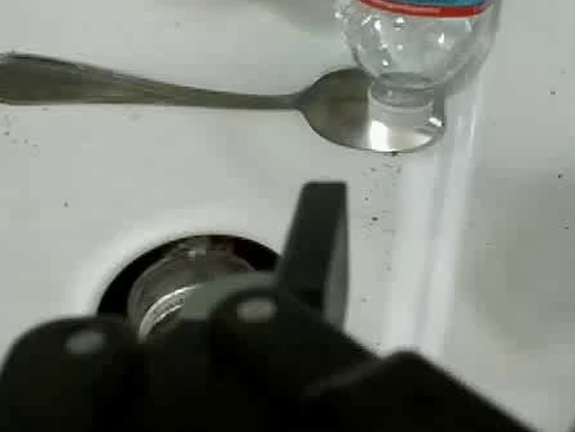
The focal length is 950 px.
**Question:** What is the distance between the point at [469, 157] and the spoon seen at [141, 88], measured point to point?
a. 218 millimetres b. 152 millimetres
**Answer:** b

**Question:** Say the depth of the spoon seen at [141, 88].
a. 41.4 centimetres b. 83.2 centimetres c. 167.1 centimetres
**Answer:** a

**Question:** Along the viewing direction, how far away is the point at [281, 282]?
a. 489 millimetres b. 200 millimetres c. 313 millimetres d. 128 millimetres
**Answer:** d

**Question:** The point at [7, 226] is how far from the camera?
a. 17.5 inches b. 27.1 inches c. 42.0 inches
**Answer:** a

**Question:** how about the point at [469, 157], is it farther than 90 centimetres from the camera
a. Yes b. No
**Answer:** b

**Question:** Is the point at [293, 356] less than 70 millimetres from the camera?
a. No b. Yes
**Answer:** a

